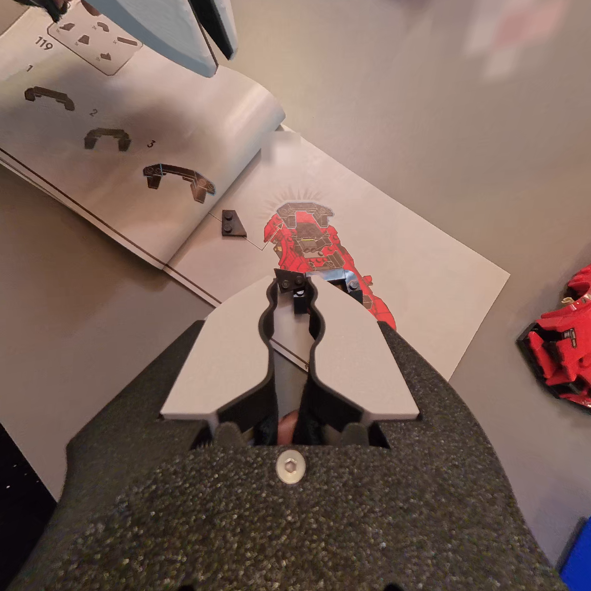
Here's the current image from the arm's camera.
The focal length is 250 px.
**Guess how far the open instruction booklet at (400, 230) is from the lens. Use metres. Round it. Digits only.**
0.17

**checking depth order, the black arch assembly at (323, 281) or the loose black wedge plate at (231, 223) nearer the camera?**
black arch assembly

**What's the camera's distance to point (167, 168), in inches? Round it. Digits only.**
6

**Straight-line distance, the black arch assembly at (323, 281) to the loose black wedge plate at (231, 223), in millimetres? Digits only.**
76

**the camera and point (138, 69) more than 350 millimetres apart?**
no

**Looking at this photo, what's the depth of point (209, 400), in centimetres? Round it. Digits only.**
7

